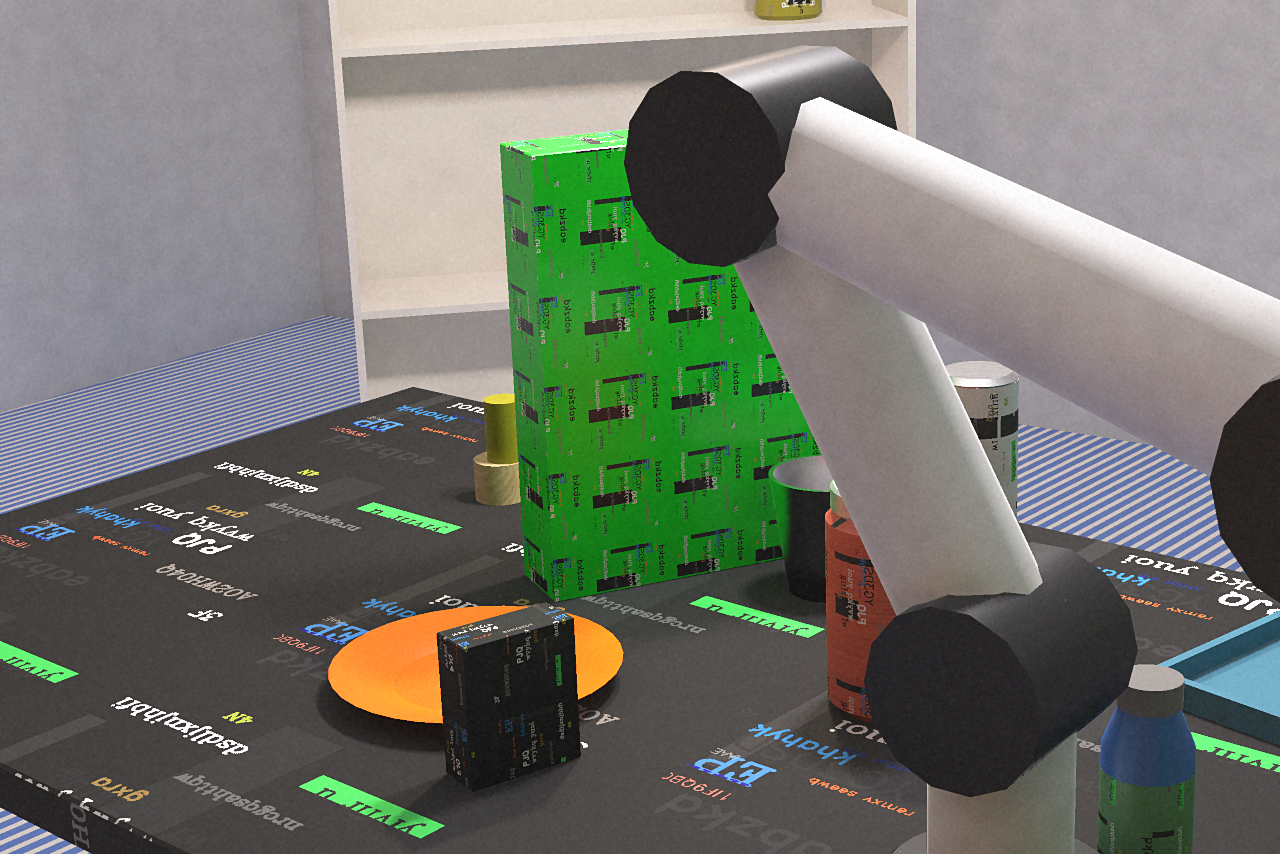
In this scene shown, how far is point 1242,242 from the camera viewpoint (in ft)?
12.613

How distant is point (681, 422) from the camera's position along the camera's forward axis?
1367 millimetres

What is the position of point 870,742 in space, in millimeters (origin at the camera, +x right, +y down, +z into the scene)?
(126, 172, 1148)

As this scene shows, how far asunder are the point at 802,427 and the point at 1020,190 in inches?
24.50

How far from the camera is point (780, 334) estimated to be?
895mm

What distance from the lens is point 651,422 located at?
4.456 ft

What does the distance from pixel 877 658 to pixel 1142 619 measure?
462mm

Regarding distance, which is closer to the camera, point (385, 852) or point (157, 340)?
point (385, 852)

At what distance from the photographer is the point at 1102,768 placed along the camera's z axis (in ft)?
3.162

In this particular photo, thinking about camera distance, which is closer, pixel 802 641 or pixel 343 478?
pixel 802 641

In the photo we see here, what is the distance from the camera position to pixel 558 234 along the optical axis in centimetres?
129.9

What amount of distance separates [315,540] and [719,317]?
34.9 centimetres

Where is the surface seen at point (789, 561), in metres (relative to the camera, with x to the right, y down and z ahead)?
(0.096, 0.086, 1.351)

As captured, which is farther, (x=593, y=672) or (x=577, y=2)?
(x=577, y=2)

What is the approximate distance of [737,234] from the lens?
0.877 m

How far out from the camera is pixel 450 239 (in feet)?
9.018

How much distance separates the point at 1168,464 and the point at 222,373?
2155 millimetres
